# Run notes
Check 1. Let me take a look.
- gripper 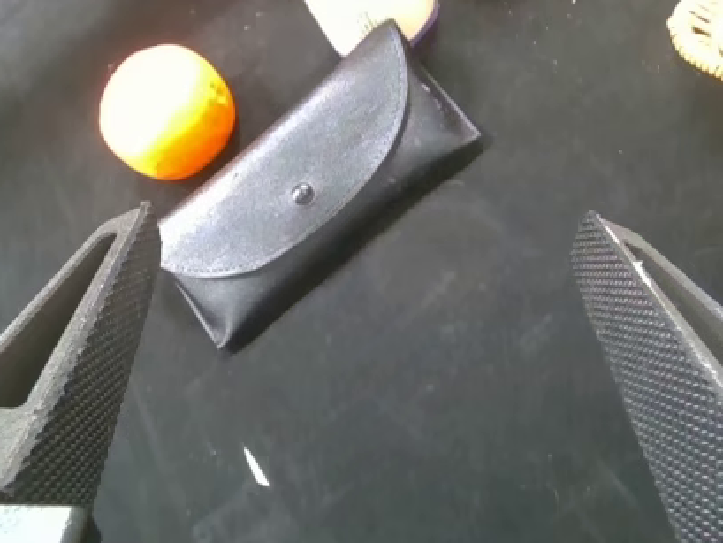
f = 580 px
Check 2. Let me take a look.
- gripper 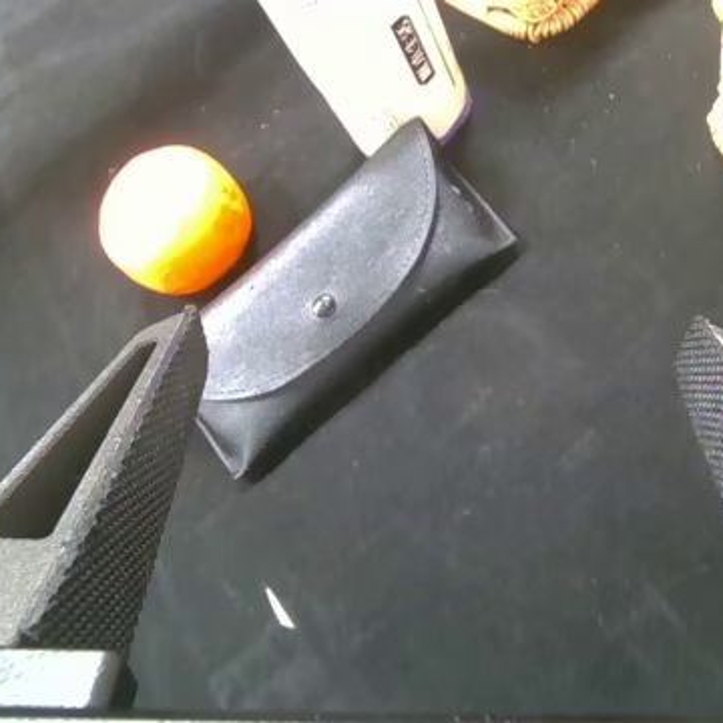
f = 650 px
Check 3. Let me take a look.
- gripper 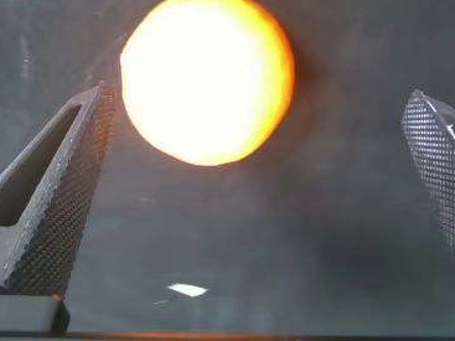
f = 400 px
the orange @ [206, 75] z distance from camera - 15.5 centimetres
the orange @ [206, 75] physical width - 6.9 centimetres
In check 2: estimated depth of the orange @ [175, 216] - 31.4 centimetres
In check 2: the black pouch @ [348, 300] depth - 27.4 centimetres
